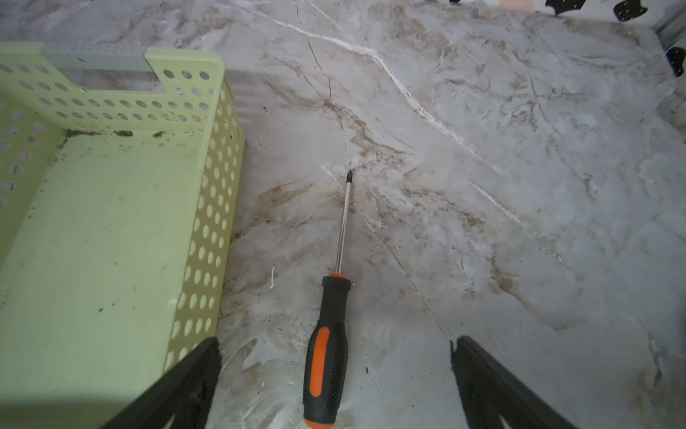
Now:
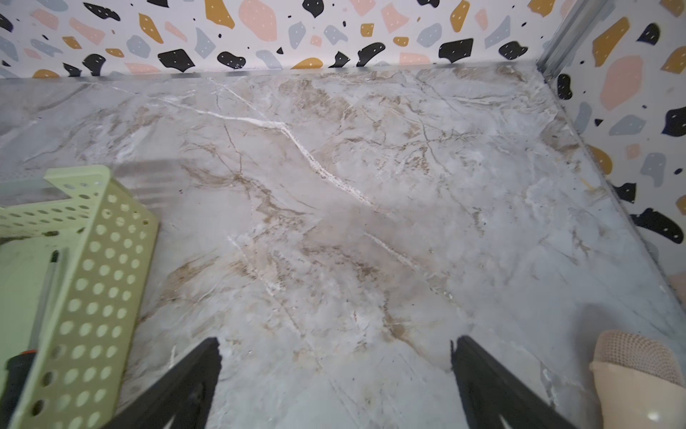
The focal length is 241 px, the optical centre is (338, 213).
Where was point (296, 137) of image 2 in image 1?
[390, 69]
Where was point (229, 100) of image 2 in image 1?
[312, 15]
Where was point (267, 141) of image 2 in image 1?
[358, 68]
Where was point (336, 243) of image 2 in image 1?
[439, 189]
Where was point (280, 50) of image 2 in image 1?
out of view
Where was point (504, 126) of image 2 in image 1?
[619, 92]
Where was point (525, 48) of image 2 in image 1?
[644, 10]
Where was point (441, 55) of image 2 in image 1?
[548, 2]
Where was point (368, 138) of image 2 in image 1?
[471, 82]
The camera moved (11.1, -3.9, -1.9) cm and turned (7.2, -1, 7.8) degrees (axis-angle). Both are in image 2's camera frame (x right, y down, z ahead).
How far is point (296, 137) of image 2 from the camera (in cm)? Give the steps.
Same point in image 1: (390, 69)
Lens distortion: small, but non-square pixels can throw off triangulation
Estimated depth ≈ 34.6 cm
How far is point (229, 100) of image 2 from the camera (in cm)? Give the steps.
Same point in image 1: (312, 15)
Lens distortion: small, but non-square pixels can throw off triangulation
Estimated depth ≈ 38.3 cm
